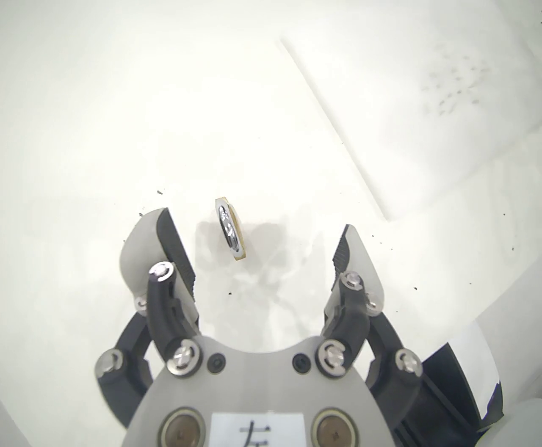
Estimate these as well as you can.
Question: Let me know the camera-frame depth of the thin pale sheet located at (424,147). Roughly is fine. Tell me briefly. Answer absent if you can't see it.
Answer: 19 cm, roughly.

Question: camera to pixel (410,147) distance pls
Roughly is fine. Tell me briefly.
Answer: 18 cm from the camera.

